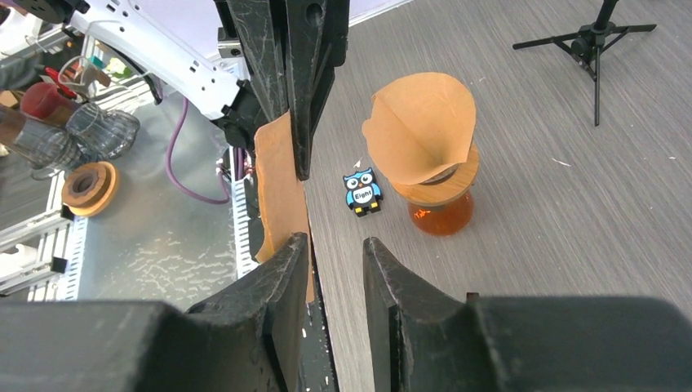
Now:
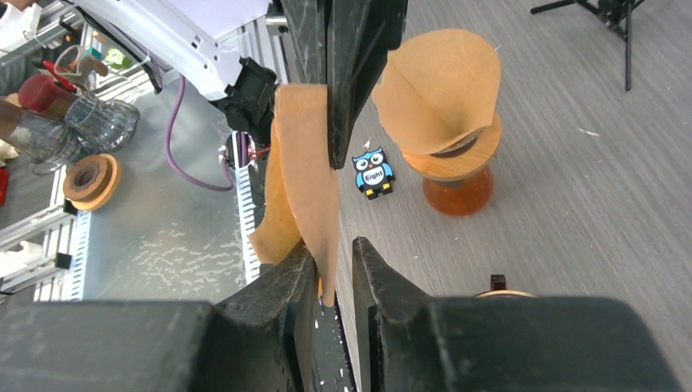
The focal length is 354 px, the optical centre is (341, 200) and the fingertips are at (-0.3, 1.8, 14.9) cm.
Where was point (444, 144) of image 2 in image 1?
[426, 175]
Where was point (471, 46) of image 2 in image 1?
[451, 88]
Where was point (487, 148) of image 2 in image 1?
[465, 177]
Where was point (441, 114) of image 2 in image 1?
[425, 144]
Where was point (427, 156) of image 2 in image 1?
[411, 185]
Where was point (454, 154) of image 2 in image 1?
[436, 183]
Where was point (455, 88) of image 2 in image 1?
[438, 123]
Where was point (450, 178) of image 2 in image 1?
[431, 204]
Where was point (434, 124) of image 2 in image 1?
[419, 153]
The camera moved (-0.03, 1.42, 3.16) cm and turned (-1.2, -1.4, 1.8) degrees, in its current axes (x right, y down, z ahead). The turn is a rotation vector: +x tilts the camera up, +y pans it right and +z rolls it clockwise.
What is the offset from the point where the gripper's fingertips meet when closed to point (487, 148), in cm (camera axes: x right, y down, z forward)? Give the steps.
Match in image 1: (465, 177)
Lens distortion: small, but there's too little parallax to triangulate reliably
Depth ≈ 33.4 cm
Right of the camera = (x - centre x) × depth / focal length = (487 - 341) × 33.4 / 354 = 13.8 cm
Down from the camera = (y - centre y) × depth / focal length = (148 - 200) × 33.4 / 354 = -4.9 cm
From the fingertips = (right, down, depth) - fingertips = (13.8, -4.9, 33.4) - (-0.3, 1.8, 14.9) = (14.1, -6.7, 18.5) cm
Between the fingers? no
